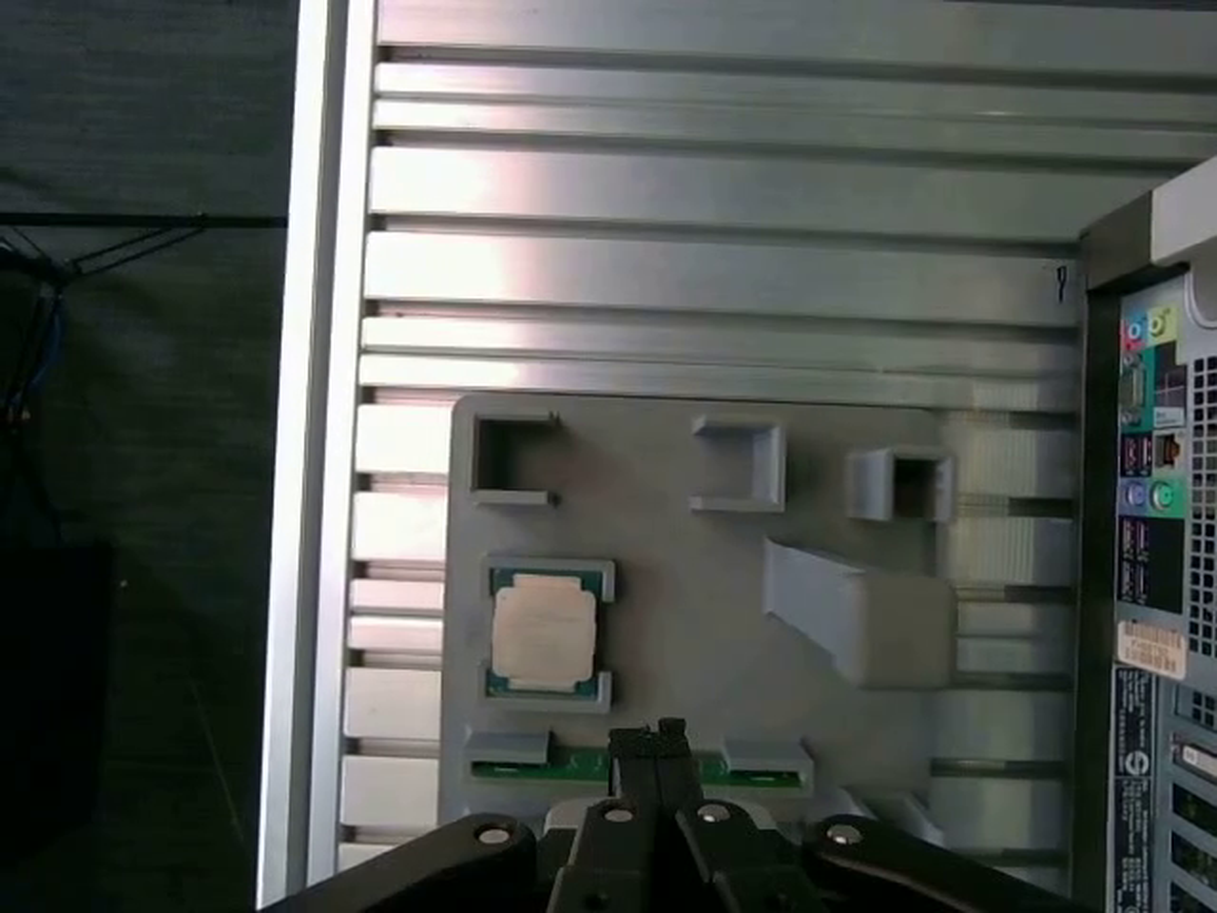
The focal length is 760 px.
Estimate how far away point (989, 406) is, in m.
0.34
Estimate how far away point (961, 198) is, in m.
0.35
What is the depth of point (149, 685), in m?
1.19
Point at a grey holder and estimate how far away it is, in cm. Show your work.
Pixel: (885, 626)
Edge pixels: (843, 673), (867, 569)
Size in pixels = √((867 - 843)² + (673 - 569)²) = 107 px
Real size ≈ 2.8 cm
Depth = focal length × real size / size in pixels = 760 × 2.8 / 107 = 19.9 cm
